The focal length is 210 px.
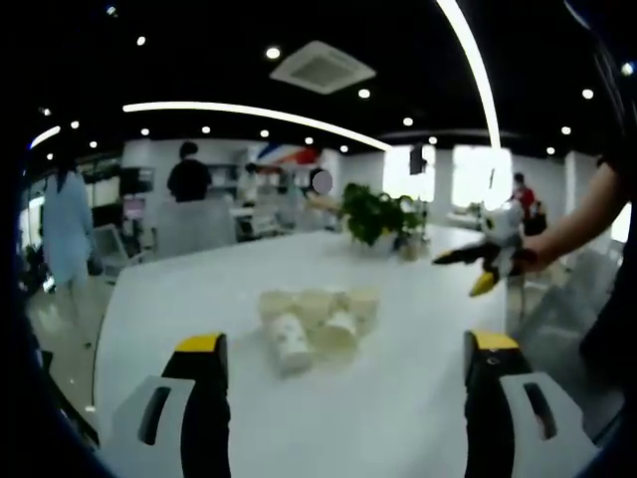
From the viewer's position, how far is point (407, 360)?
0.317 m

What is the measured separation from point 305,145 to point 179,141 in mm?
3509

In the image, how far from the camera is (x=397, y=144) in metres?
5.090

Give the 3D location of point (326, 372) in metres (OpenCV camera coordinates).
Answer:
(-0.022, 0.204, 0.295)

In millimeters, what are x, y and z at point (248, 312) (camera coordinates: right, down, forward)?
(-220, 159, 453)

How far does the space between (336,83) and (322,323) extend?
284.8 centimetres

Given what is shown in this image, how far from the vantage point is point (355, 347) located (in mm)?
343

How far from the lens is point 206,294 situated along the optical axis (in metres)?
0.508

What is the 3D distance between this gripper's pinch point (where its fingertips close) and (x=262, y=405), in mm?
221

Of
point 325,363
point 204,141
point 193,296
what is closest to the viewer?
point 325,363

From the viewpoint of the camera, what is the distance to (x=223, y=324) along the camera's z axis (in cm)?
39.1

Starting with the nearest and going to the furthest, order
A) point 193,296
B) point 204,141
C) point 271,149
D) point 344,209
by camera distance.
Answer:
point 193,296 → point 344,209 → point 204,141 → point 271,149

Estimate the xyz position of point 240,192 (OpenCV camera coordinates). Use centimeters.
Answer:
(-227.9, -118.8, 432.8)

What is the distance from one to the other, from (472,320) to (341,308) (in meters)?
0.323

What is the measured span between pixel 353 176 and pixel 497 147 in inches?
157.89

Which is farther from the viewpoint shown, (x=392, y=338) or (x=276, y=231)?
(x=276, y=231)

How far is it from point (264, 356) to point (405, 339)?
27.0cm

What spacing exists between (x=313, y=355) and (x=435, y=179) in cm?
541.4

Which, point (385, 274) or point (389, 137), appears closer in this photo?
point (385, 274)

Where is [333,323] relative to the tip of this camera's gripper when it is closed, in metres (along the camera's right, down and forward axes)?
(-0.009, 0.076, 0.204)

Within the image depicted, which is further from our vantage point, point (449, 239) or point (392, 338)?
point (449, 239)

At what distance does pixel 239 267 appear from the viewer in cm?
74.1

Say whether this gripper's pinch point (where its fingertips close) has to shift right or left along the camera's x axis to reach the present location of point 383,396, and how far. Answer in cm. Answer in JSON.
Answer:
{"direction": "right", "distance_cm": 6.4}

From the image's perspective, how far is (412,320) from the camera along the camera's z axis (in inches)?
17.50

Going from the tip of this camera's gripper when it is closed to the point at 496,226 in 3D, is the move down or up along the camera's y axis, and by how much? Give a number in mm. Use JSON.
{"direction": "up", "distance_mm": 83}

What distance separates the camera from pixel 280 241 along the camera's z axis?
1169 mm

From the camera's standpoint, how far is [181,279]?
0.579 metres
